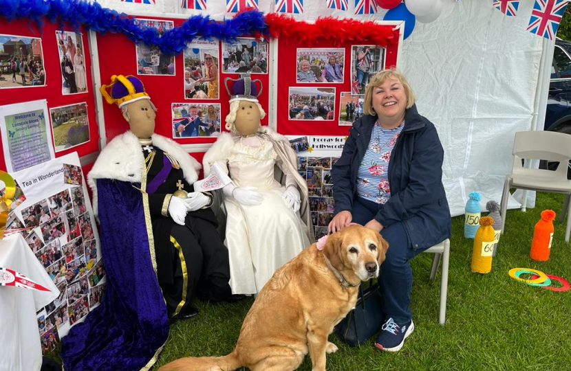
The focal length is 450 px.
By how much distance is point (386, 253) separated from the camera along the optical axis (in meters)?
2.87

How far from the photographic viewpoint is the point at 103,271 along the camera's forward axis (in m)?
3.35

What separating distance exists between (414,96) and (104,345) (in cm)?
266

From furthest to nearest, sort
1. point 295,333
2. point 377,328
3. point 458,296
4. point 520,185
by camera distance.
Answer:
point 520,185 → point 458,296 → point 377,328 → point 295,333

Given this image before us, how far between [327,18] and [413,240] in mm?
1873

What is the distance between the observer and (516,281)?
384 cm

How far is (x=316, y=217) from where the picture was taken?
13.4ft

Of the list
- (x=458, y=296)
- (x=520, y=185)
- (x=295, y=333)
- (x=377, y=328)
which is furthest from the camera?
(x=520, y=185)

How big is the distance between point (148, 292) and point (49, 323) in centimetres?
62

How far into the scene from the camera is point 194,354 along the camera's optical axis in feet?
9.50

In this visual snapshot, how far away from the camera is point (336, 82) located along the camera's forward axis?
3789mm

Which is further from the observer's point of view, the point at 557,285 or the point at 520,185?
the point at 520,185

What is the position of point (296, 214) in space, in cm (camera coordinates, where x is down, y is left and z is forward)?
(23, -9, 360)

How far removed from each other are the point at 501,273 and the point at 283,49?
2728 mm

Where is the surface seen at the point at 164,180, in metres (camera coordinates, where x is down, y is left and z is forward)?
(-0.04, 0.88, 3.25)

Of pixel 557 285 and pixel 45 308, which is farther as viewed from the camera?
pixel 557 285

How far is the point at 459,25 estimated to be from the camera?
4672 mm

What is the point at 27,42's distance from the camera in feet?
8.45

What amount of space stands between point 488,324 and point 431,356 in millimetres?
618

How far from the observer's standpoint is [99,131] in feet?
10.9

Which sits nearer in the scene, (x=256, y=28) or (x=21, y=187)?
(x=21, y=187)

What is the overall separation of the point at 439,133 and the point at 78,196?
3.76 m

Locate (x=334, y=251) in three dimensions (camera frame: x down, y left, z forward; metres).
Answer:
(0.36, -0.26, 2.45)
